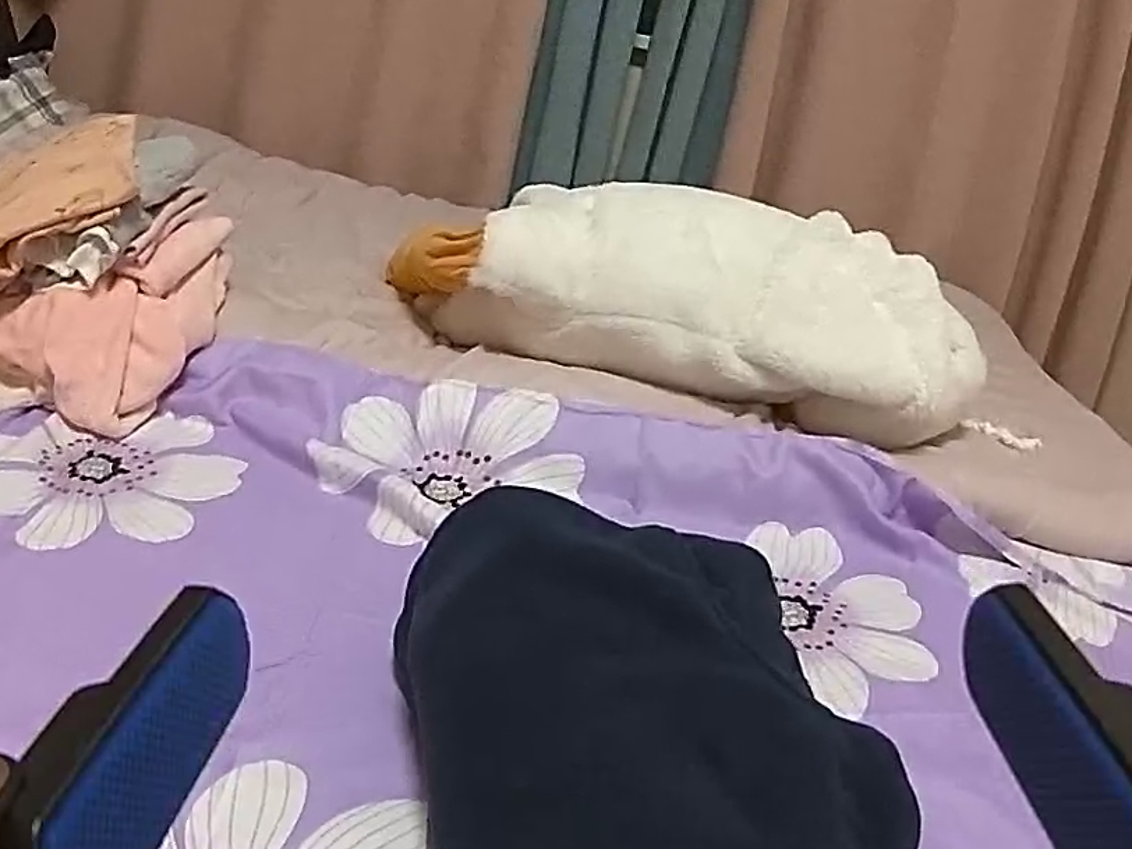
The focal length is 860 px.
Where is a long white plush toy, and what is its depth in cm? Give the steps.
Location: (693, 289)
Opposite edges: (449, 230), (983, 360)
Size in pixels = √((983 - 449)² + (360 - 230)²) = 550 px
Real size ≈ 56.7 cm
Depth = focal length · real size / size in pixels = 860 · 56.7 / 550 = 88.7 cm
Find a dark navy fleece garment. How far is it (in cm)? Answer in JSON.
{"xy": [647, 792], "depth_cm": 30.9}
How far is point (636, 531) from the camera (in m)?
0.470
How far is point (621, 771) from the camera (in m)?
0.316
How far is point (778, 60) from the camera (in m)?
1.424
